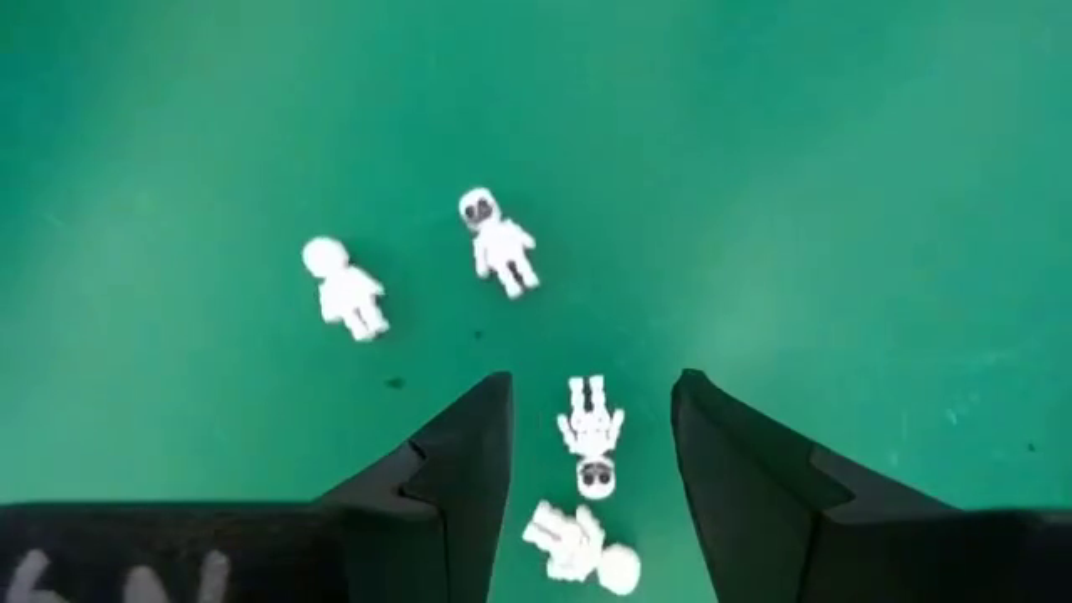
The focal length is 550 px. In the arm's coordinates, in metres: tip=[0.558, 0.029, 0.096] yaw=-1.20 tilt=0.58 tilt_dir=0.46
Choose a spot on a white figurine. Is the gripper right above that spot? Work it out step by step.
White figurine: at (505, 242)
Where the gripper would land: (583, 406)
Offset right in the picture ≈ -0.024 m
Offset up in the picture ≈ 0.050 m
Picture right, in the arm's axes = (cos(yaw), sin(yaw)) = (cos(-1.20), sin(-1.20)) = (0.362, -0.932)
Picture up, in the arm's axes = (-sin(yaw), cos(yaw)) = (0.932, 0.362)
Move = offset right × picture right + offset up × picture up = -0.024 × (0.362, -0.932) + 0.050 × (0.932, 0.362) = (0.038, 0.040) m
Target = tip + move = (0.558, 0.029) + (0.038, 0.040) = (0.596, 0.069) m
Length of the move = √(0.038² + 0.040²) = 0.055 m
Lined up (within 0.02 m)? 0.055 ≥ 0.02, so no
